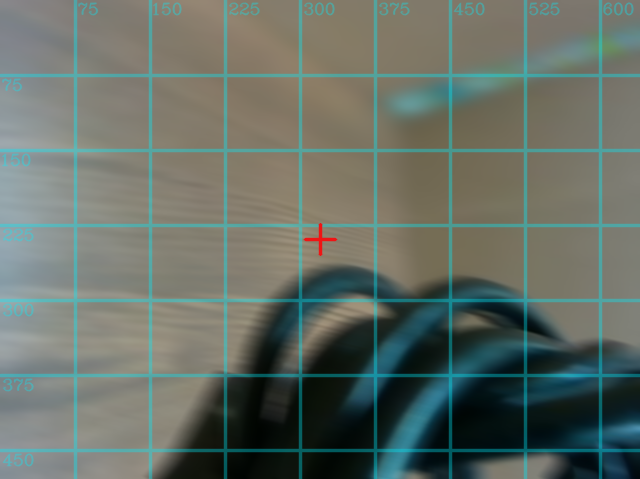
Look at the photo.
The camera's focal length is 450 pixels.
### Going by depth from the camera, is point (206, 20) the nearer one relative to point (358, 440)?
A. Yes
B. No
B

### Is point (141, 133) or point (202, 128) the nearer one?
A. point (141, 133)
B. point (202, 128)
A

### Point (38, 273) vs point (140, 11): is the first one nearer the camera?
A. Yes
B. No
A

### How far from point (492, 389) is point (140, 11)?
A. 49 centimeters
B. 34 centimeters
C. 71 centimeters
A

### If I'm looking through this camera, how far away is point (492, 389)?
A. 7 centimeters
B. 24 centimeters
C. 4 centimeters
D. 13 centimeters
A

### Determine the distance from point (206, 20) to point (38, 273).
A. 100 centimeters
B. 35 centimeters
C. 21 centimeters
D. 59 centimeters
B

